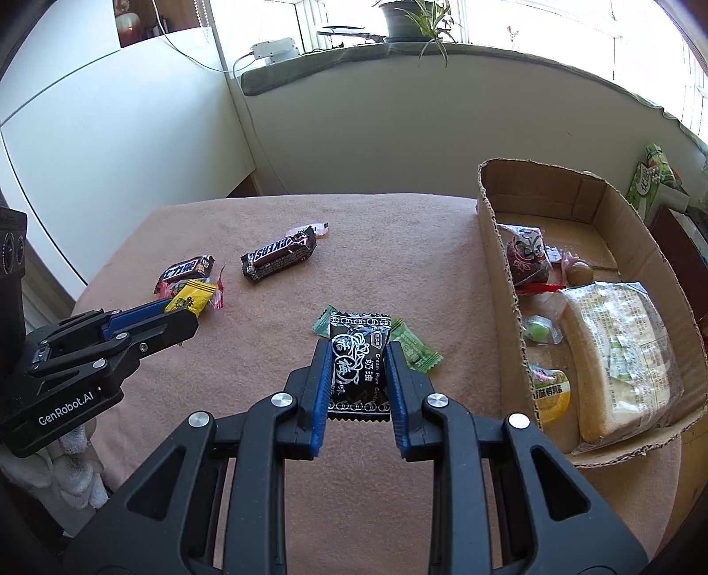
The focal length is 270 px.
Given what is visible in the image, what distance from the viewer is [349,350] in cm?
11.3

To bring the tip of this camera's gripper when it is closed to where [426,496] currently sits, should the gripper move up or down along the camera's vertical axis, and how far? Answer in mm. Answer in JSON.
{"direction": "down", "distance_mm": 85}

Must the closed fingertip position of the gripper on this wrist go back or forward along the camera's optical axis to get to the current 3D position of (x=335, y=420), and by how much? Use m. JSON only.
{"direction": "forward", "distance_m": 0.025}

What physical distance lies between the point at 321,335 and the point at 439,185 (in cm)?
61.4

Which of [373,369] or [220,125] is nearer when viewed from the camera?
[373,369]

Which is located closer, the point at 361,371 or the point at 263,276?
the point at 361,371

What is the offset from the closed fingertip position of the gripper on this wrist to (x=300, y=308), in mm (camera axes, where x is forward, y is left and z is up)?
(94, 46, 12)

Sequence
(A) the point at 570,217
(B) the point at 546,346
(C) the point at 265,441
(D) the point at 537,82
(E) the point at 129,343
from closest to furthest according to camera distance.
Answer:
(C) the point at 265,441 → (E) the point at 129,343 → (B) the point at 546,346 → (A) the point at 570,217 → (D) the point at 537,82

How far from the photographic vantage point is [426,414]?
2.92 inches

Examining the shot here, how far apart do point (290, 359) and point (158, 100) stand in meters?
0.639

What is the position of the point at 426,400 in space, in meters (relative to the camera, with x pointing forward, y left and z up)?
(0.077, -0.022, -0.038)

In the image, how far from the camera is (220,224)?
13.28 inches

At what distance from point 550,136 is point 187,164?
89.9cm

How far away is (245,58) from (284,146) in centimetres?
31.4

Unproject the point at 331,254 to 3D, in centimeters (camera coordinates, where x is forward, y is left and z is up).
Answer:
(26.1, 2.3, 2.4)

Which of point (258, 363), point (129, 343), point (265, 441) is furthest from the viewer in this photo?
point (258, 363)

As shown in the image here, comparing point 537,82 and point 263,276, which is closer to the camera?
point 263,276

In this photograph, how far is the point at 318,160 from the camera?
2.333 ft

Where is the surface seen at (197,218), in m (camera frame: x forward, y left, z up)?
(0.367, 0.246, 0.095)

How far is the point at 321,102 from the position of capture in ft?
1.905

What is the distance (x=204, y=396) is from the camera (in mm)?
175

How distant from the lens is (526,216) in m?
0.248

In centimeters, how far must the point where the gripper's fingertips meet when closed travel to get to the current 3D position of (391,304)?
8.7

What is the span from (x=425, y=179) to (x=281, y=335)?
2.009 feet

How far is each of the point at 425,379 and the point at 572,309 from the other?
0.433 feet

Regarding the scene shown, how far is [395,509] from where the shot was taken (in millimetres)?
110

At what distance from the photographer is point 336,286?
233mm
